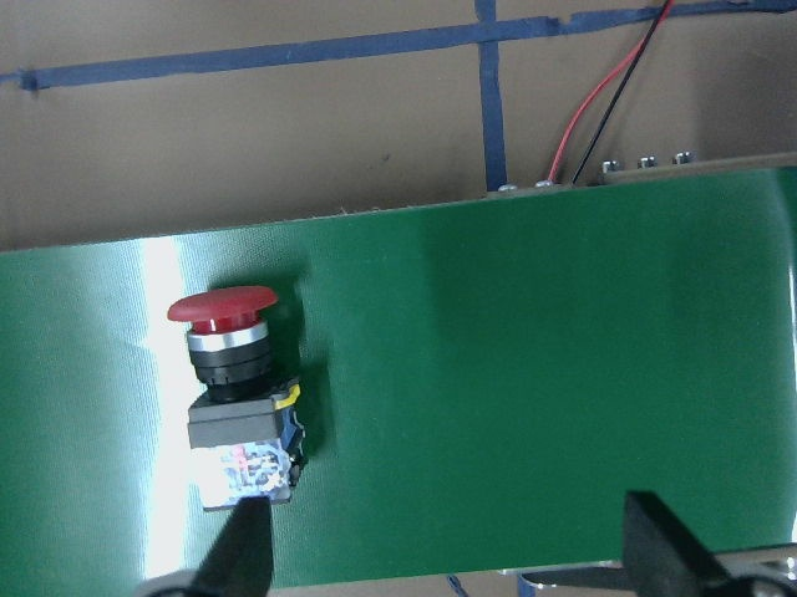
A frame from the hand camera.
gripper tip distance to the red button near x=226, y=310 (inches)	4.2
